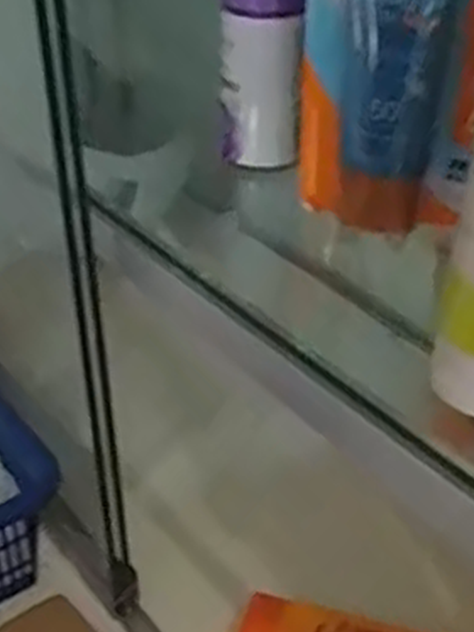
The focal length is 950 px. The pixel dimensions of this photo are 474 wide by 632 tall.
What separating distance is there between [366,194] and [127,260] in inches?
11.95

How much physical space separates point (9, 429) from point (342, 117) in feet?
0.92

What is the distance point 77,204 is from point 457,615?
0.34 metres

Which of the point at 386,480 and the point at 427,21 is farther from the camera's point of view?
the point at 386,480

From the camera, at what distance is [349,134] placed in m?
0.38

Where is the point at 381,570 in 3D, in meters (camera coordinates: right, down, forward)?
(0.089, 0.157, 0.578)

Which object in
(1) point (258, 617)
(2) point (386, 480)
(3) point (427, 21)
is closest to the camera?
(3) point (427, 21)

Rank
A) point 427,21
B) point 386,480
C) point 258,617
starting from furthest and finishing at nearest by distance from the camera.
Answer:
1. point 386,480
2. point 258,617
3. point 427,21

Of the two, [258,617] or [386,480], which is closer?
[258,617]

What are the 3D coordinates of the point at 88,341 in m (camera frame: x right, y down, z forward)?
(-0.069, 0.012, 0.443)

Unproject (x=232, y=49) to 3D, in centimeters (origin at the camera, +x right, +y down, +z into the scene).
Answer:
(-0.2, -11.2, 41.9)

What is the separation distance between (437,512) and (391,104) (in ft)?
0.99

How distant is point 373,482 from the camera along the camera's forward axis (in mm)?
599

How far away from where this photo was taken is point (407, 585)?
57.4 centimetres

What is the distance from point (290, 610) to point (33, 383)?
32.7cm

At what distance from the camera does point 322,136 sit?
1.283 ft

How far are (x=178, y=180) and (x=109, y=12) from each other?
0.29 metres

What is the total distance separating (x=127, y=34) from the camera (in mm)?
1036

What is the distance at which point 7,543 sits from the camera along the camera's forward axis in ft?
1.61

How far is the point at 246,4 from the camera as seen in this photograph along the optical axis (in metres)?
0.41

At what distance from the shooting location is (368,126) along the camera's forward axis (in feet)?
1.22

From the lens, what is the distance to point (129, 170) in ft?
2.61
